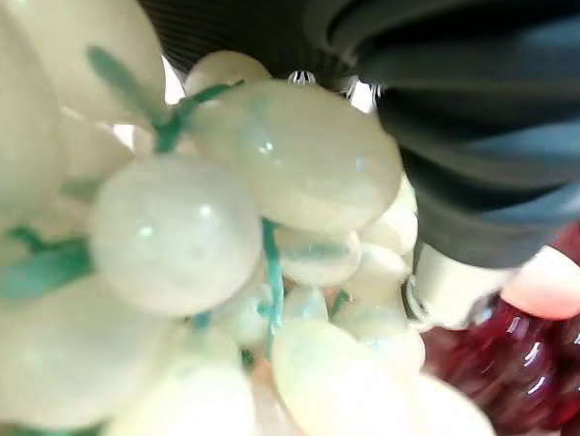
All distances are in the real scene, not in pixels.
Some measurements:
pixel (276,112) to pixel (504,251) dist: 0.06 m
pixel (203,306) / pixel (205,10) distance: 0.08 m
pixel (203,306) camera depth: 0.06 m
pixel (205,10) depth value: 0.09 m
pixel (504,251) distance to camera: 0.06 m
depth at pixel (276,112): 0.07 m
